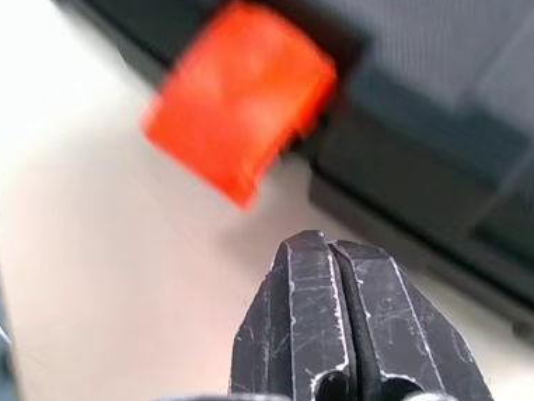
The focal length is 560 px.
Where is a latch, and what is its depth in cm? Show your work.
Pixel: (241, 100)
Endpoints: (190, 170), (294, 25)
Apparent size = √((294 - 190)² + (170 - 25)²) = 178 px
Actual size ≈ 3.7 cm
Depth = focal length · actual size / apparent size = 560 · 3.7 / 178 = 11.6 cm
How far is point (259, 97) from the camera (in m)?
0.11
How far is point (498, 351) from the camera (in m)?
0.15
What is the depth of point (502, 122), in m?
0.10
